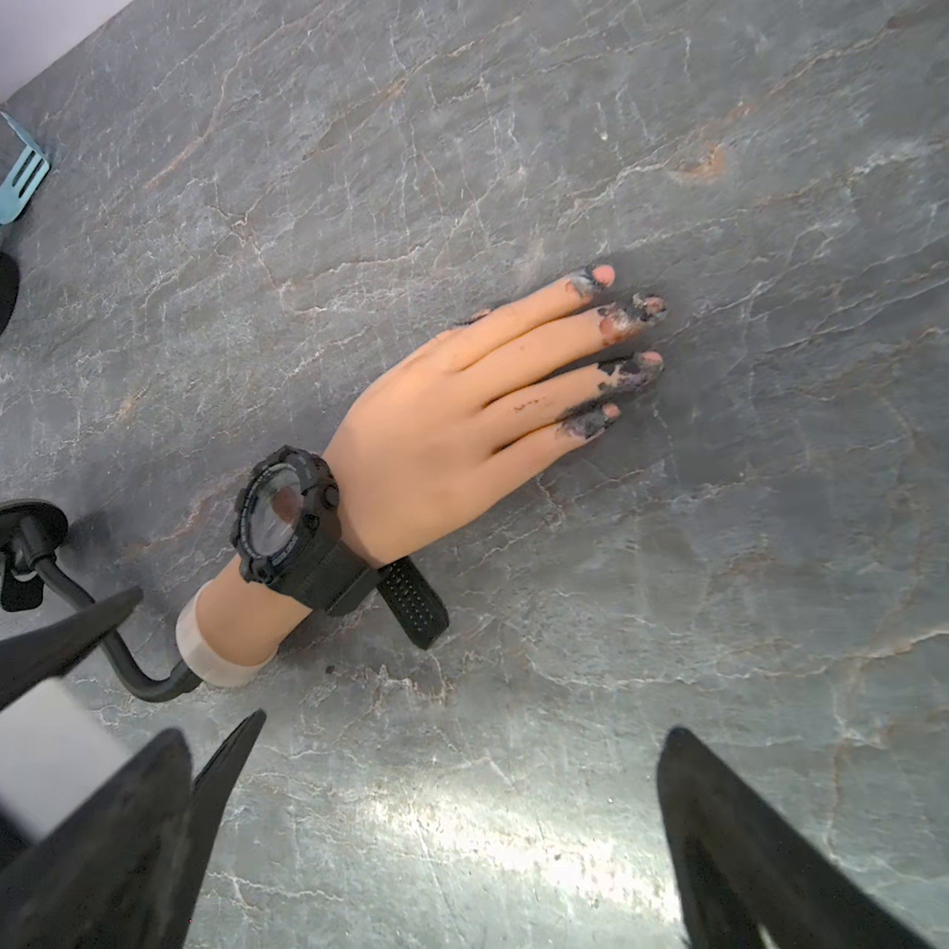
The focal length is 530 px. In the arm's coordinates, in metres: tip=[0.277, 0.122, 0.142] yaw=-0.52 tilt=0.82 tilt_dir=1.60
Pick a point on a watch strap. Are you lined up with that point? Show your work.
Watch strap: pixel (417, 607)
Spot straight below the gripper: (586, 666)
Error right in the image: about -0.071 m
Error up in the image: about 0.019 m
Image right, in the arm's axes = (cos(yaw), sin(yaw)) = (cos(-0.52), sin(-0.52)) = (0.868, -0.497)
Image up, in the arm's axes = (-sin(yaw), cos(yaw)) = (0.497, 0.868)
Move = error right * image right + error up * image up = -0.071 * (0.868, -0.497) + 0.019 * (0.497, 0.868) = (-0.052, 0.052) m
New position = tip + move = (0.277, 0.122) + (-0.052, 0.052) = (0.225, 0.174) m
Length of the move = sqrt((-0.052)^2 + 0.052^2) = 0.074 m
Lined up (within 0.02 m)? 0.074 >= 0.02, so no
